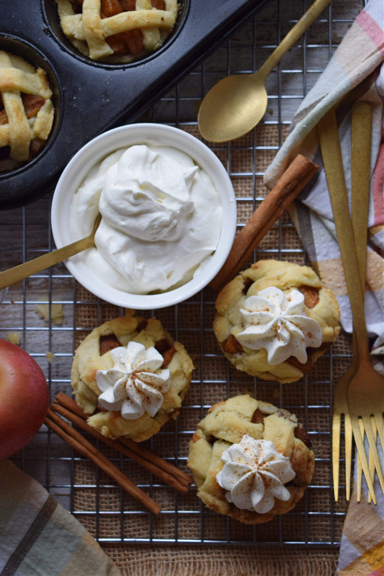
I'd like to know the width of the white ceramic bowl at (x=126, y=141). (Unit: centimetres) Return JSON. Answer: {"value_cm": 9.5}
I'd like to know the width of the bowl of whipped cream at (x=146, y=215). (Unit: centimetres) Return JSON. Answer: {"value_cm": 9.4}
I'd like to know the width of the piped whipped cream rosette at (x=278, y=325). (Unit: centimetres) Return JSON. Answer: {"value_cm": 4.5}
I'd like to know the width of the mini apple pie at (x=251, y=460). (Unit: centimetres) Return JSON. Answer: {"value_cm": 6.9}
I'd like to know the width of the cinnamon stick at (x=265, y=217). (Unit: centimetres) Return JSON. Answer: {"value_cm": 1.2}
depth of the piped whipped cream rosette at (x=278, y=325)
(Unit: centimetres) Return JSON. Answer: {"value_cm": 32.9}
